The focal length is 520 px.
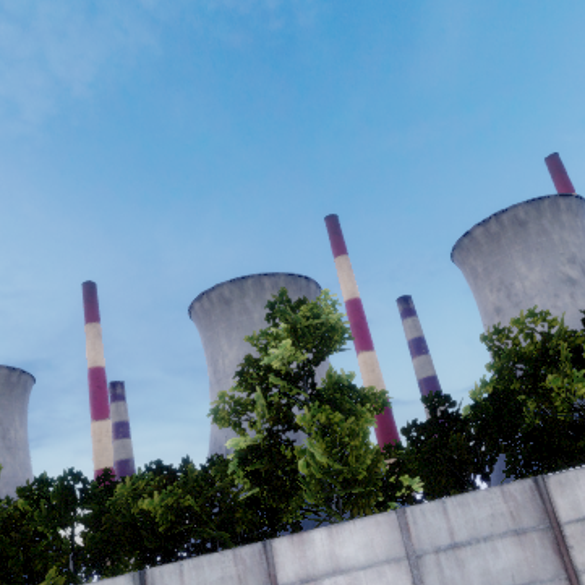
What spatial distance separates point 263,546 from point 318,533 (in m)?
1.24

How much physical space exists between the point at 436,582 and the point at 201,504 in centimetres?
665

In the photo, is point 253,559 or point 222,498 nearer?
point 253,559

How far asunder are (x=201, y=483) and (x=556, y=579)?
8984mm

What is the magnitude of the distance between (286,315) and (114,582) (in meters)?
7.62

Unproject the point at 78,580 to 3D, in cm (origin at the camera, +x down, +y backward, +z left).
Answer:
(846, -1488, 615)

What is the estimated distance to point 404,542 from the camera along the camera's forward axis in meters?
10.0

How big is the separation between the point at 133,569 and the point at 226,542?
363 centimetres

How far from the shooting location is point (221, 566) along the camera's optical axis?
1075 centimetres

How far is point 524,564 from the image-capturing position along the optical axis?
9296mm

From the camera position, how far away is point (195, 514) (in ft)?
45.0

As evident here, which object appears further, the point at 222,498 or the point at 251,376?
the point at 222,498

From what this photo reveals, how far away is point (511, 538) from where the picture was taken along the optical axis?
31.2 ft

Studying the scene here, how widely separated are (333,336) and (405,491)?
4.81 metres

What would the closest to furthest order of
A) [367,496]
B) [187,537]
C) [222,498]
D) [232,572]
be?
[232,572]
[367,496]
[187,537]
[222,498]

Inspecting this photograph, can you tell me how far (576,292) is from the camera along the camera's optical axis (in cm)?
7665

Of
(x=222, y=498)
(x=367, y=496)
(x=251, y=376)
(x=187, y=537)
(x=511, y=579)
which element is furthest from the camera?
(x=222, y=498)

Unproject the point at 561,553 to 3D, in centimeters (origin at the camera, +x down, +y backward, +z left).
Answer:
(508, -918, -522)

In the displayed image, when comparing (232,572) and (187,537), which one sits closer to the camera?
(232,572)

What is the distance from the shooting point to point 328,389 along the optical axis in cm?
1377

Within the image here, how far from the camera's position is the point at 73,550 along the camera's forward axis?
650 inches

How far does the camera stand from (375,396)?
1407 centimetres

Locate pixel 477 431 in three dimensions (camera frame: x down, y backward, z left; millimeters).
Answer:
(4389, -15296, -5762)
